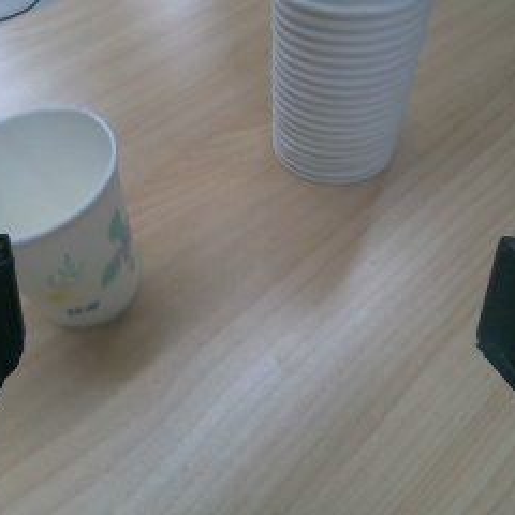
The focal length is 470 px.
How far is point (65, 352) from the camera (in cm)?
21.8
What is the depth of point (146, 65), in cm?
35.7
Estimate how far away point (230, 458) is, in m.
0.184
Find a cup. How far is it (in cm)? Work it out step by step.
Position in the image: (26, 181)
Endpoints: (12, 115), (50, 318)
Size in pixels = √((50 - 12)² + (318 - 115)²) = 207 px
Physical size ≈ 8.9 cm
Distance = focal length × physical size / size in pixels = 470 × 8.9 / 207 = 20.2 cm
